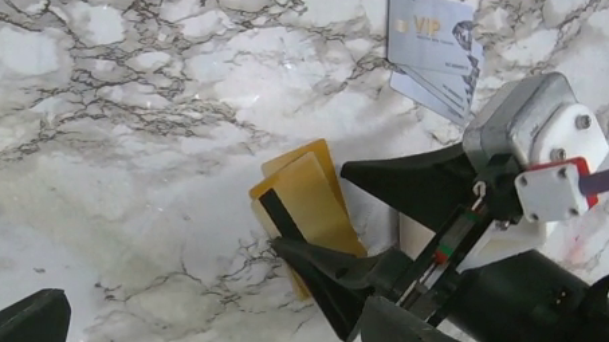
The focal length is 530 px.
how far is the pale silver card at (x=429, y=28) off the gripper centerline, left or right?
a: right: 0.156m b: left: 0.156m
a
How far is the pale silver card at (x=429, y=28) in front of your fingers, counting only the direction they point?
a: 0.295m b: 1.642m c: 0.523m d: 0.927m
a
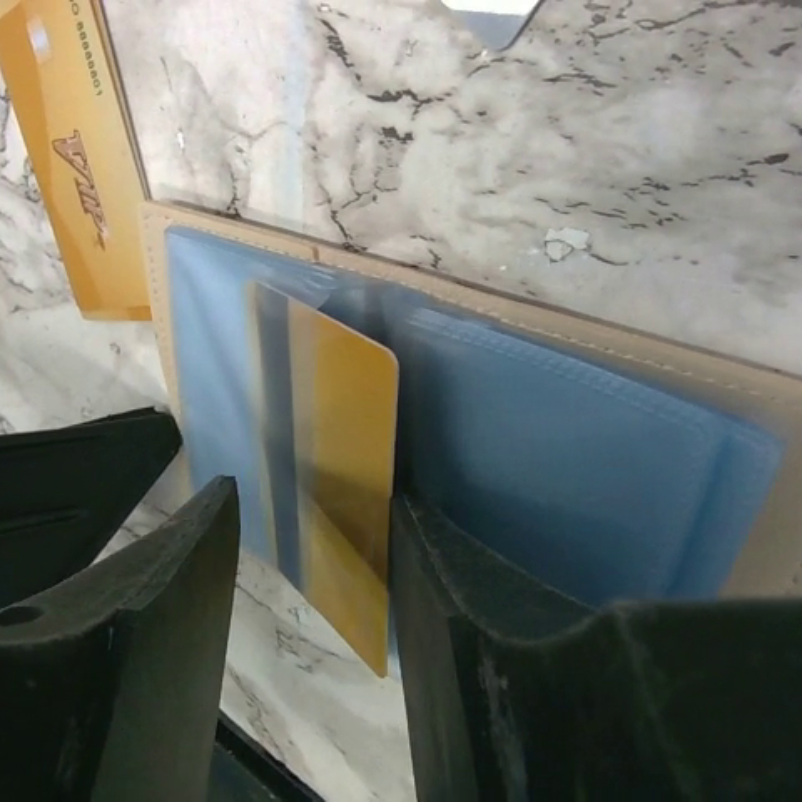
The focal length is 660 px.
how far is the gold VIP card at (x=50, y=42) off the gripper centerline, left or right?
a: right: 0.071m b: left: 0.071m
b
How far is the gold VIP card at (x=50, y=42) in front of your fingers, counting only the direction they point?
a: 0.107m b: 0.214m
a
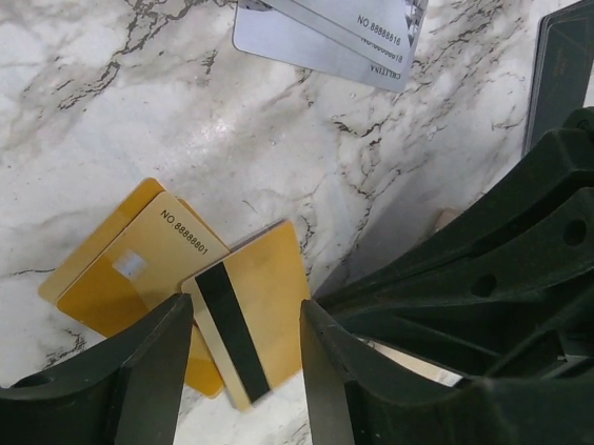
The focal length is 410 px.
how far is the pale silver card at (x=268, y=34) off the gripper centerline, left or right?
right: 0.009m
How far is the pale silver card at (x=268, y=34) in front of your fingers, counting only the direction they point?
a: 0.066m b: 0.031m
a
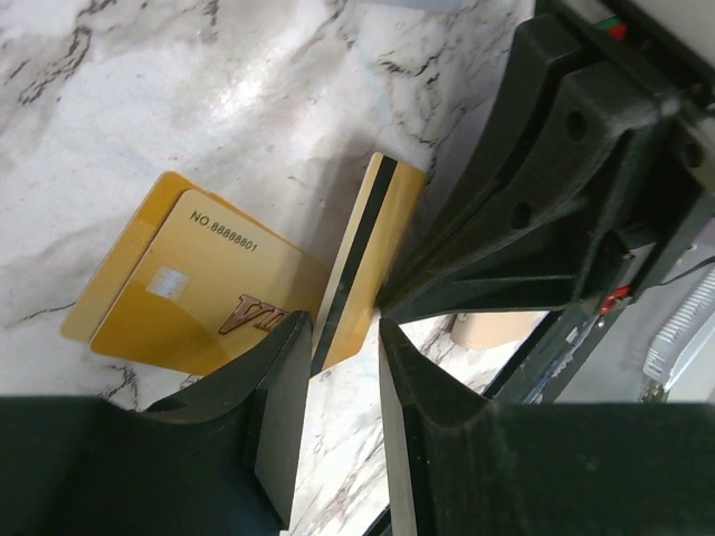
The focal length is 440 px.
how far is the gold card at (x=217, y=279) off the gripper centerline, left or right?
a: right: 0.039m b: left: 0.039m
b
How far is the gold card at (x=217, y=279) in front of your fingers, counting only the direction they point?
0.005m
